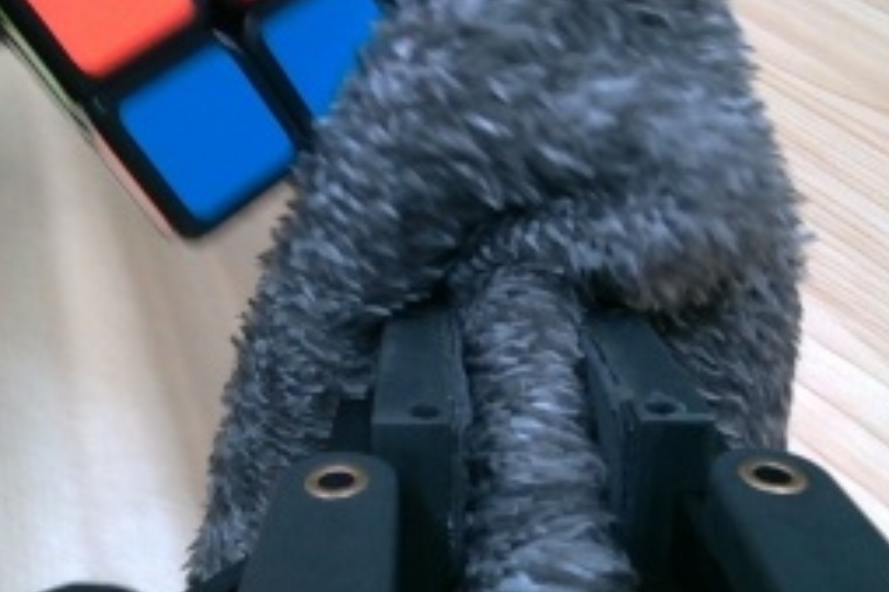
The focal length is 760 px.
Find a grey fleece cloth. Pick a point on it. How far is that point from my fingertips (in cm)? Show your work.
Where the fingertips would meet: pixel (502, 359), depth ≈ 11.2 cm
Grey fleece cloth: pixel (540, 176), depth ≈ 9.2 cm
Ahead = object depth - fingertip depth = 9.2 - 11.2 = -2.0 cm
Right of the fingertips ≈ 0.3 cm
Down from the fingertips ≈ -2.4 cm
Straight-line distance = √(ahead² + right² + down²) = √((-2.0)² + 0.3² + (-2.4)²) = 3.1 cm
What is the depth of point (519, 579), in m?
0.077
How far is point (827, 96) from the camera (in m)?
0.287
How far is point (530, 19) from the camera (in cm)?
9.1
